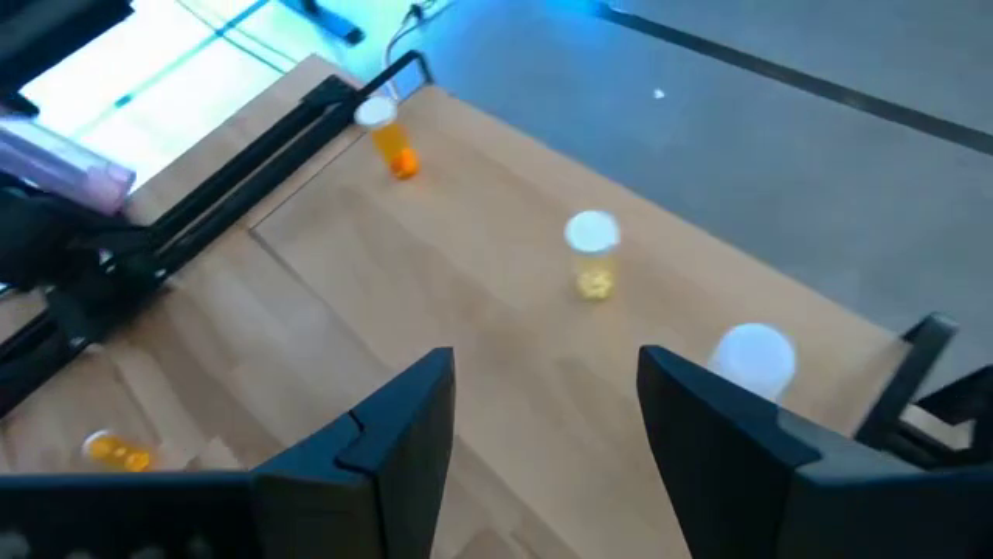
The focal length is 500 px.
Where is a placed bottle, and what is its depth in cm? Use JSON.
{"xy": [753, 359], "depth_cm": 21.8}
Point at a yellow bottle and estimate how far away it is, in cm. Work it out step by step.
Pixel: (377, 111)
Edges: (366, 100), (417, 171)
Span in pixels = sqrt((417 - 366)^2 + (171 - 100)^2) = 87 px
Physical span ≈ 6.4 cm
Depth = focal length * physical span / span in pixels = 500 * 6.4 / 87 = 36.8 cm
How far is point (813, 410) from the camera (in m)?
0.26
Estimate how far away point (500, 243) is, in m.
0.35
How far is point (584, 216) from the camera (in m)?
0.27
